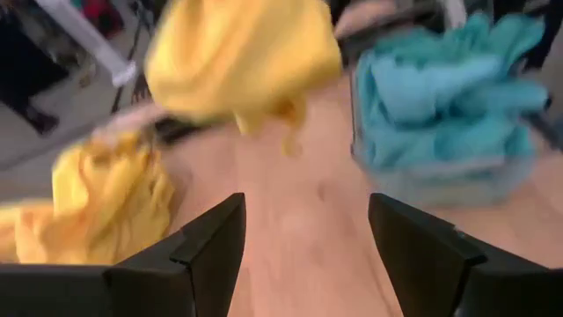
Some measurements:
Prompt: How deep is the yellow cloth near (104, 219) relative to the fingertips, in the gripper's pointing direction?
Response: About 0.199 m.

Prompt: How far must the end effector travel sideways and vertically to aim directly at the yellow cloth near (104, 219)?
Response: Left: 0.227 m, down: 0.127 m.

